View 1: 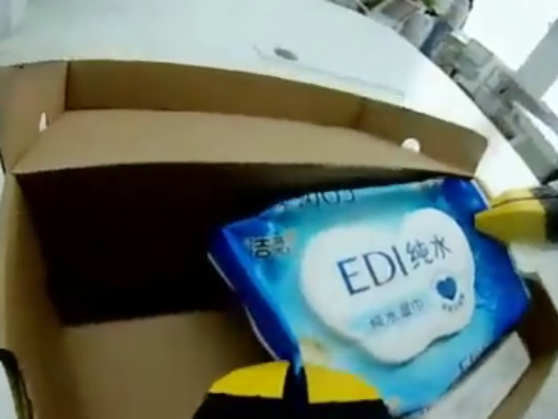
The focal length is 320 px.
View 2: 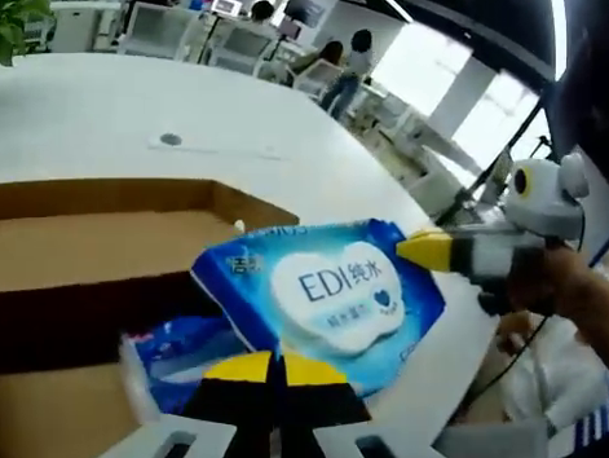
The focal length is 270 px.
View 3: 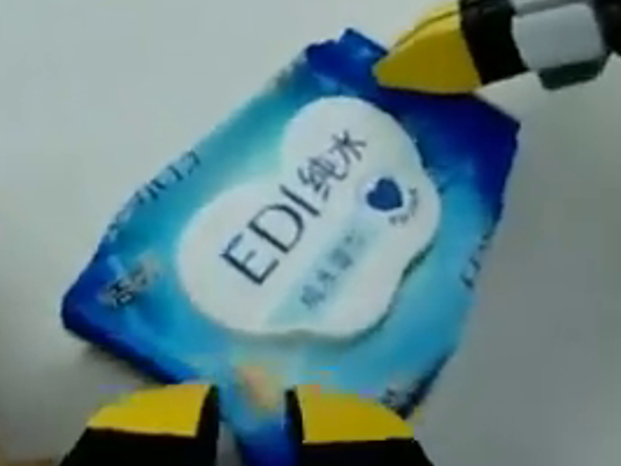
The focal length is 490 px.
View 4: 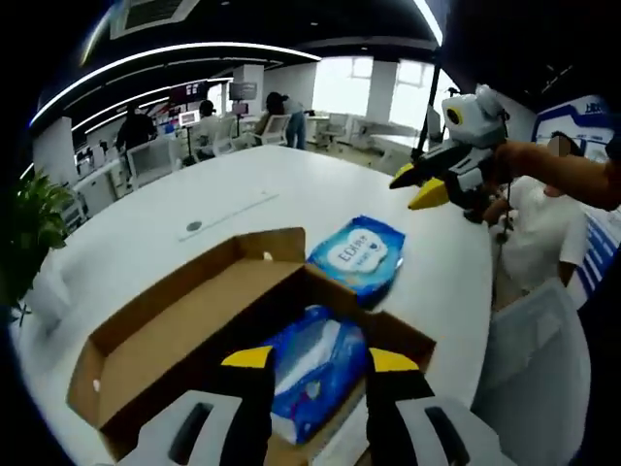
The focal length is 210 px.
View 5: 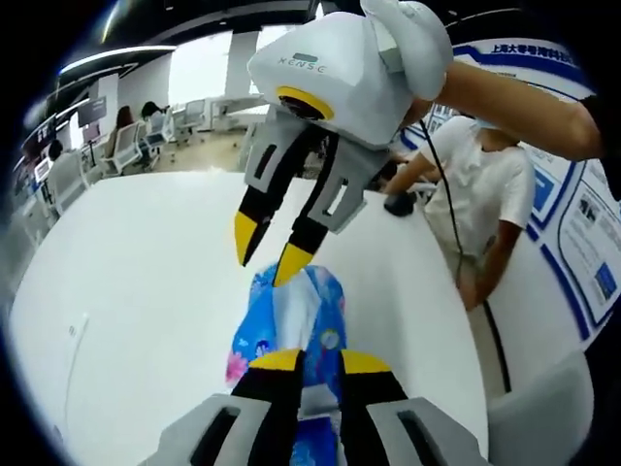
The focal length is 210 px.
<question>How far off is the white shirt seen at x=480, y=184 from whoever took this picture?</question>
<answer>50.2 centimetres.</answer>
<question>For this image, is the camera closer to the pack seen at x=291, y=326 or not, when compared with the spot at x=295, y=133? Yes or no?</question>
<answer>No.</answer>
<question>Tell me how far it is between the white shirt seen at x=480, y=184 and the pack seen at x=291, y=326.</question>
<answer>71.5 centimetres.</answer>
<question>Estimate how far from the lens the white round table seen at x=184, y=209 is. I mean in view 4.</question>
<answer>46.0 centimetres.</answer>
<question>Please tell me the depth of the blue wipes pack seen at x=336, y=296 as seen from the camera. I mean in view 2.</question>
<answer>15.9 centimetres.</answer>
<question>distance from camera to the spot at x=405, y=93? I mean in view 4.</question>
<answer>298.0 centimetres.</answer>
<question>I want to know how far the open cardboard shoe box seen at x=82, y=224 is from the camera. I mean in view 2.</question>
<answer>20.4 centimetres.</answer>
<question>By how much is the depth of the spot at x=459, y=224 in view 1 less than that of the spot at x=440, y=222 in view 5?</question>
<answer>54.0 centimetres.</answer>
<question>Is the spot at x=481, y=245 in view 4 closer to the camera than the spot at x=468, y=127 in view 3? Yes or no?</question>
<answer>No.</answer>
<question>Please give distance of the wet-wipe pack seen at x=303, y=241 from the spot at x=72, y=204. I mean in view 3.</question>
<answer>10.7 centimetres.</answer>
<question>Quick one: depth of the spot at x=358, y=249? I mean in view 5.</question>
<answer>32.4 centimetres.</answer>
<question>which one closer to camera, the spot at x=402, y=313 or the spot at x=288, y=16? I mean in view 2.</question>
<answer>The spot at x=402, y=313.</answer>
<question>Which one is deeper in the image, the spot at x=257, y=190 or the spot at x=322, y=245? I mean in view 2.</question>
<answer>The spot at x=257, y=190.</answer>
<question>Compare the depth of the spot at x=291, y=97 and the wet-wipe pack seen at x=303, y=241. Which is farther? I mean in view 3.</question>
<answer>The spot at x=291, y=97.</answer>
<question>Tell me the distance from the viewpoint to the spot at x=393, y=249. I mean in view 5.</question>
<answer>33.9 centimetres.</answer>
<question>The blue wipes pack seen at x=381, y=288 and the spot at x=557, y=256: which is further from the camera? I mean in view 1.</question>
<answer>The spot at x=557, y=256.</answer>
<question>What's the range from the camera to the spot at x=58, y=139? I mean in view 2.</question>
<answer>28.4 centimetres.</answer>
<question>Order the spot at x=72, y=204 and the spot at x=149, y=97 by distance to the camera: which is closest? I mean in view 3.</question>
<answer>The spot at x=72, y=204.</answer>
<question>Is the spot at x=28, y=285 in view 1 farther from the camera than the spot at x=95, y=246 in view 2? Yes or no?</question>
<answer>No.</answer>
